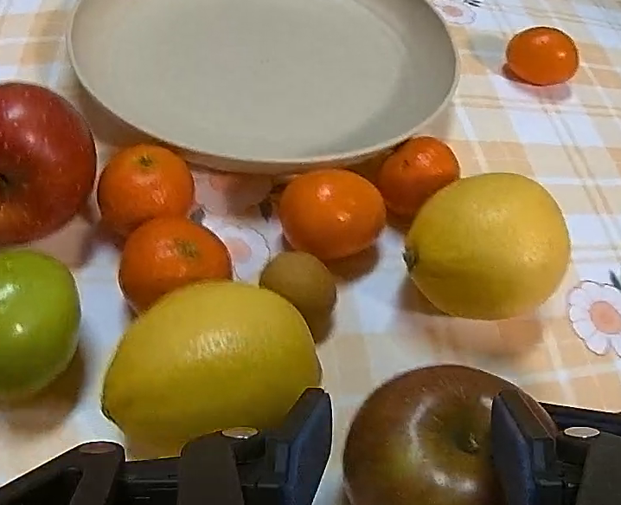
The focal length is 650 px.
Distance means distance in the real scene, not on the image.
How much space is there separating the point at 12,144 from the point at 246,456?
0.151 meters

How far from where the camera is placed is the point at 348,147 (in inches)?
11.40

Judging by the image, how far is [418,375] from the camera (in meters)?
0.167

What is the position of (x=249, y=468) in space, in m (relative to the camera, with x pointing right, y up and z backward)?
(-0.011, -0.036, -0.105)

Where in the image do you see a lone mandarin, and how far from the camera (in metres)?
[540, 56], 0.339 metres

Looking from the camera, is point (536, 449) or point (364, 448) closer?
point (536, 449)

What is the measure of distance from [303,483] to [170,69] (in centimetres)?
24.3

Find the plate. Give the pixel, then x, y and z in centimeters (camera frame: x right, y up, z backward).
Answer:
[262, 74], at (-2.5, 8.9, -31.6)

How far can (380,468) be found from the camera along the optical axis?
153 millimetres

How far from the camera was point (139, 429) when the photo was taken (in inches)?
6.78

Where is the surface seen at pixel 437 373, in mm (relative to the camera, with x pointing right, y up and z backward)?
(33, -32, -166)

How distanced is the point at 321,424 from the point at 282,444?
0.075 ft

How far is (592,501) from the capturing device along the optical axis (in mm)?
76

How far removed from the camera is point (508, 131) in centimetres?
32.6

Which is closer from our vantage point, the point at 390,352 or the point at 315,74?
the point at 390,352

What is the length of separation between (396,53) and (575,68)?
0.351 ft

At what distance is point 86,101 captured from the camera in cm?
29.3

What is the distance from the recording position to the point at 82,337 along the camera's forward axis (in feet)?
0.733

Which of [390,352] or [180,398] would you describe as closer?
[180,398]
